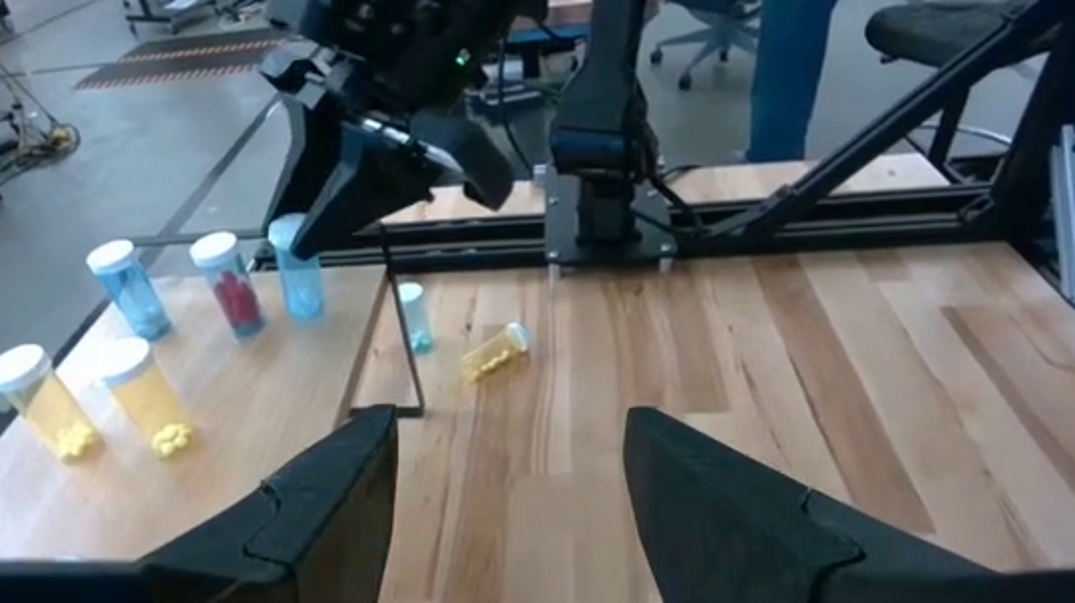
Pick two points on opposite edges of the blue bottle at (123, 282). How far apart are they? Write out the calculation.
Physical size ≈ 6.5 cm
Opposite edges: (104, 243), (152, 339)
Size in the image = sqrt((152 - 104)^2 + (339 - 243)^2) = 107 px
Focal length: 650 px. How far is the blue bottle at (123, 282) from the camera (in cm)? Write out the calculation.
Distance from the camera = focal length * physical size / size in the image = 650 * 6.5 / 107 = 39.5 cm
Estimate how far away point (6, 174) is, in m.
3.35
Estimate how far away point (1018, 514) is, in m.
0.39
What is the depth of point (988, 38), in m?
0.49
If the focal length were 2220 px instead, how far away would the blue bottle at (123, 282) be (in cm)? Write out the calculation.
Distance from the camera = focal length * physical size / size in the image = 2220 * 6.5 / 107 = 134.9 cm
